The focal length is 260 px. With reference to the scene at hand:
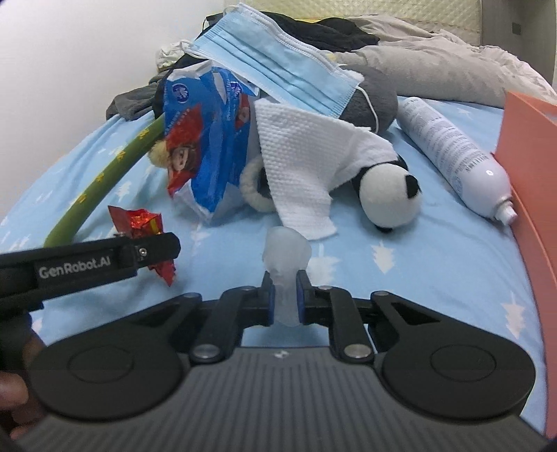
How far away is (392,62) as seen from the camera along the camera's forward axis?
412mm

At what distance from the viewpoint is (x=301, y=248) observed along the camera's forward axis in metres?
0.143

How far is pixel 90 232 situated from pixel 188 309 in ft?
0.909

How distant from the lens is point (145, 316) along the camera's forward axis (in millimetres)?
70

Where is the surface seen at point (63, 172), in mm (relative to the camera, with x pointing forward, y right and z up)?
(454, -537, 105)

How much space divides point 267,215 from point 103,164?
0.403 m

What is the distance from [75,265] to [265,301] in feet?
0.271

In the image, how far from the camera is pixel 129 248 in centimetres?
10.9

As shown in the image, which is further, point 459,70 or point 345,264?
point 459,70

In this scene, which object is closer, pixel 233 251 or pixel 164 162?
pixel 233 251

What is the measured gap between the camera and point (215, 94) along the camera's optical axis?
0.657 feet

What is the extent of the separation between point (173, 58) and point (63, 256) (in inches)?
73.00

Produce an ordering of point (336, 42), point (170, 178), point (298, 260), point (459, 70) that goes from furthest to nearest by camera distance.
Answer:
point (336, 42) > point (459, 70) > point (170, 178) > point (298, 260)

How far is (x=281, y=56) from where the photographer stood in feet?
0.784

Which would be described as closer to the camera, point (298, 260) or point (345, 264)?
point (298, 260)

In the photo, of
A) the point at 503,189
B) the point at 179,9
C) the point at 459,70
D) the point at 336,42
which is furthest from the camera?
the point at 179,9

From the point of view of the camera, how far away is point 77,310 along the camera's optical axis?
0.175 metres

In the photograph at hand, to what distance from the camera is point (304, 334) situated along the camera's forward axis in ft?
0.493

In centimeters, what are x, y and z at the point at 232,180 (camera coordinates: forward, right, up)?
(22.8, -4.6, 3.2)

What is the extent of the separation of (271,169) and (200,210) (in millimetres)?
78

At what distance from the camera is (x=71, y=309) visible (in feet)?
0.577

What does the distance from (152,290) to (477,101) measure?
2.071ft

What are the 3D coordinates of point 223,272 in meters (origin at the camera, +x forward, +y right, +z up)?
(0.200, -0.048, -0.045)
